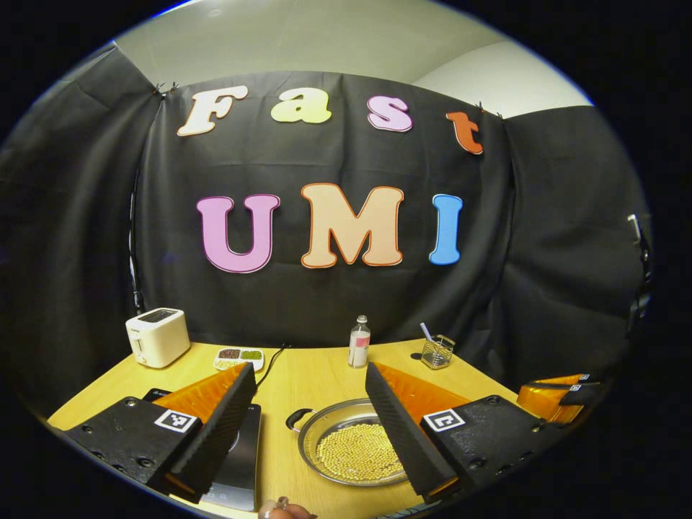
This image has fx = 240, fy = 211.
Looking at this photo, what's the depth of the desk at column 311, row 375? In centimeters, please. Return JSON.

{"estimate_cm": 56.8}

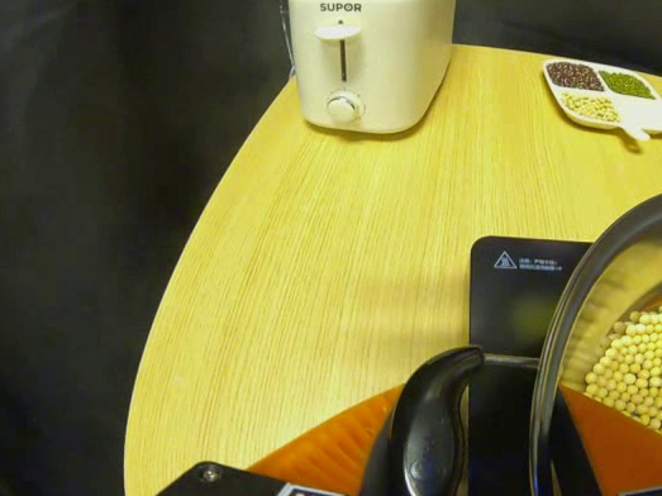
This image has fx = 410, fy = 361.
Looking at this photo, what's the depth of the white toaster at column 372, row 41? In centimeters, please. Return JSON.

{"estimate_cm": 29.1}

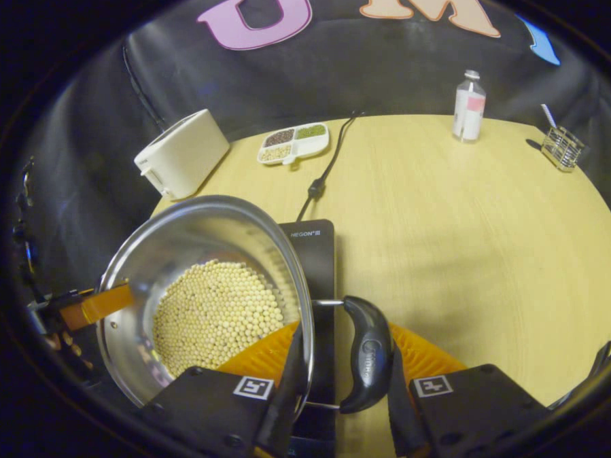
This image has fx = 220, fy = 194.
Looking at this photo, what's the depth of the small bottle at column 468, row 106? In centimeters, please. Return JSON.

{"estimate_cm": 27.1}

